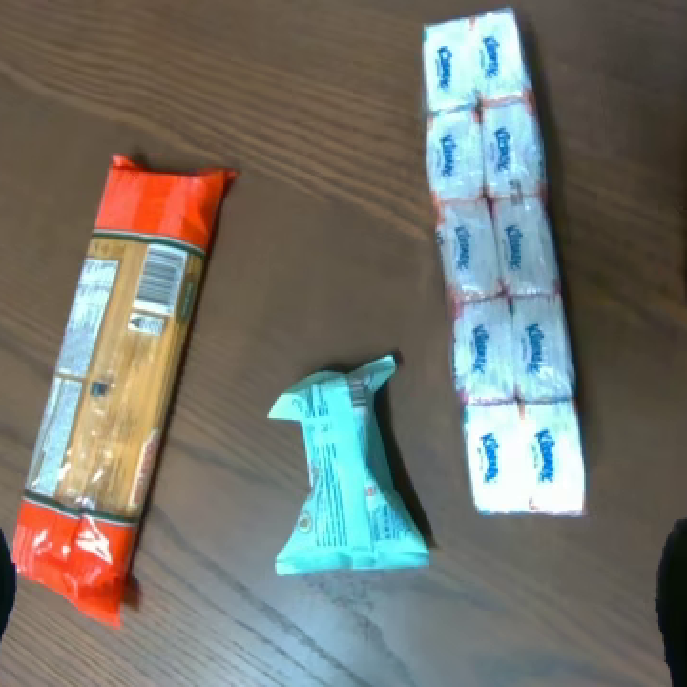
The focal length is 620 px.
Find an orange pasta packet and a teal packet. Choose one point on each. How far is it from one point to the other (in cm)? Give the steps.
Orange pasta packet: at (136, 289), depth ~ 40.5 cm
Teal packet: at (353, 533), depth ~ 34.4 cm
Difference in the image plane ~ 19.6 cm
Depth difference = 40.5 - 34.4 = 6.1 cm
Total distance = sqrt(difference in the image plane**2 + depth difference**2) = sqrt(19.6**2 + 6.1**2) = 20.5 cm
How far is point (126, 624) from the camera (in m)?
0.403
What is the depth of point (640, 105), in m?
0.381
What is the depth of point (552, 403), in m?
0.295
